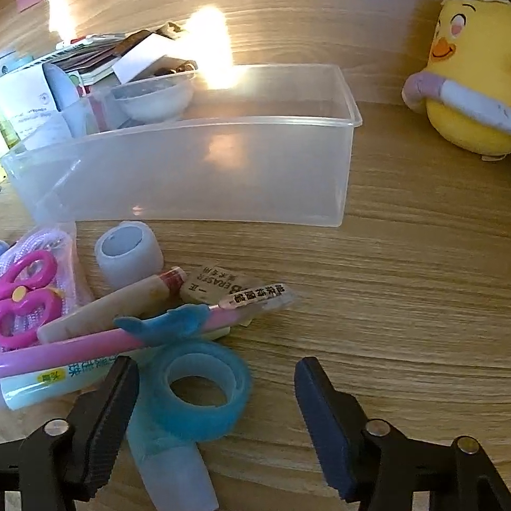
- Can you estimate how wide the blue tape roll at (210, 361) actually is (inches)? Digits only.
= 1.6
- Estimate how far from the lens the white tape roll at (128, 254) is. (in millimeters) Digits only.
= 174
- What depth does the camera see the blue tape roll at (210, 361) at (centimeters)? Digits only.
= 13.0
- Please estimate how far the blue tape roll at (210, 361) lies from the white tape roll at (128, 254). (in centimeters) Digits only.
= 7.9
